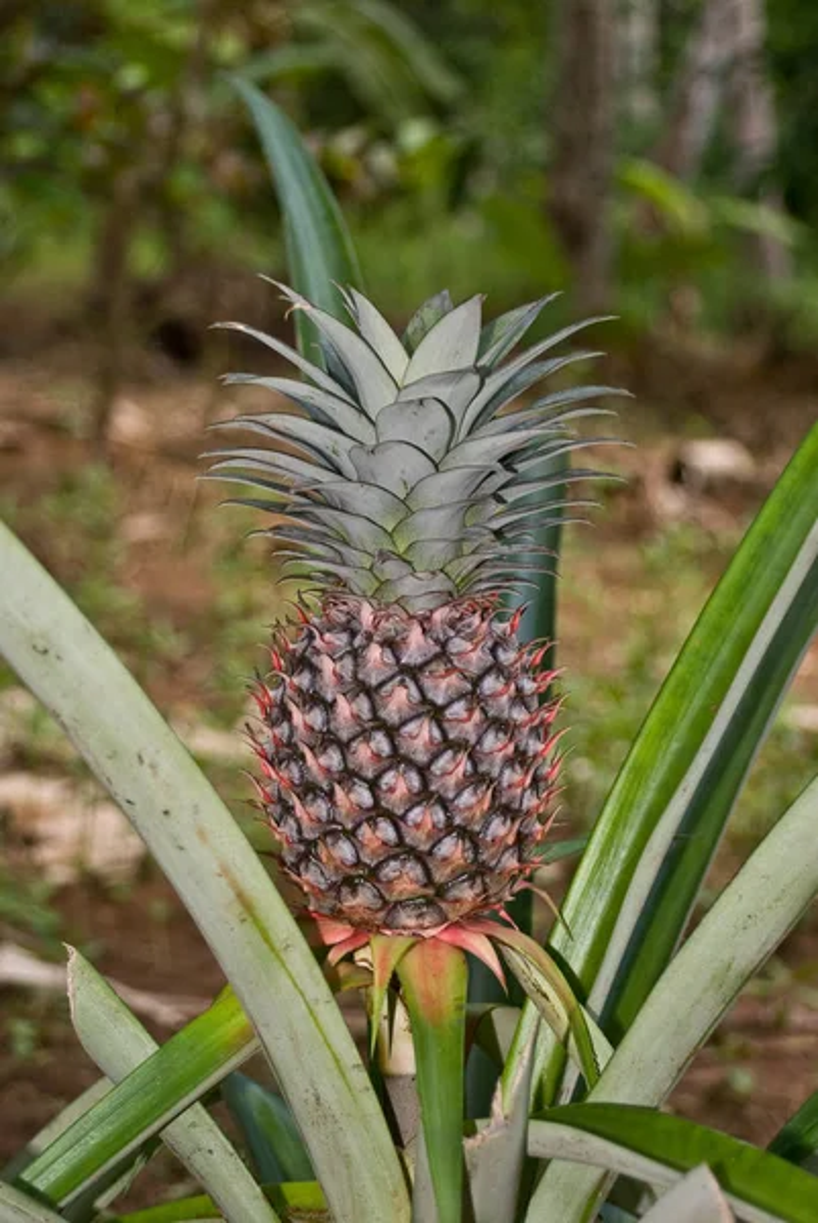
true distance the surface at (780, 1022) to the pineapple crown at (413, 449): 787 millimetres
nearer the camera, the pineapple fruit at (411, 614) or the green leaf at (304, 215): The pineapple fruit
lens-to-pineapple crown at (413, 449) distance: 870 millimetres
